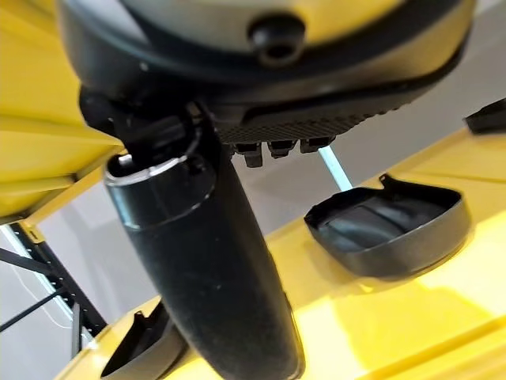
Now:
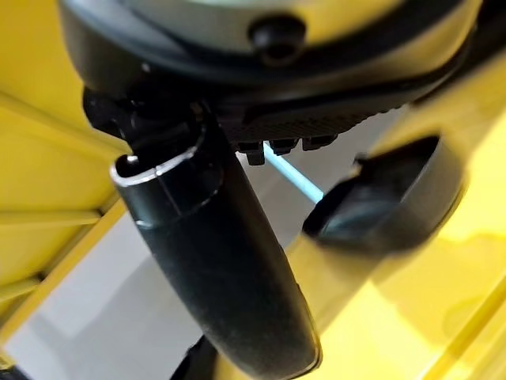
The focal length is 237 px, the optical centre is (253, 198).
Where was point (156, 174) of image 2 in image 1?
moved
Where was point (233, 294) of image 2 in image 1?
on the gripper
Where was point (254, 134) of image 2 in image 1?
on the gripper
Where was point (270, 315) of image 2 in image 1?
on the gripper
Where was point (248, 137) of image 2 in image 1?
on the gripper
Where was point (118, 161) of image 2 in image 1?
on the gripper
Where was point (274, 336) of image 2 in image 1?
on the gripper
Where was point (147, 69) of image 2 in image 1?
on the gripper
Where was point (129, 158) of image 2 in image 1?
on the gripper
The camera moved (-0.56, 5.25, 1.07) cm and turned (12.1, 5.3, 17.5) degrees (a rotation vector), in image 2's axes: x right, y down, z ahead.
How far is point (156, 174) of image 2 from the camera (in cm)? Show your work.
In image 1: it moved, so can't triangulate
Depth ≈ 5.3 cm
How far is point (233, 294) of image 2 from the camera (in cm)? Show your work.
In image 1: it moves with the camera, so can't triangulate
Depth ≈ 6.5 cm
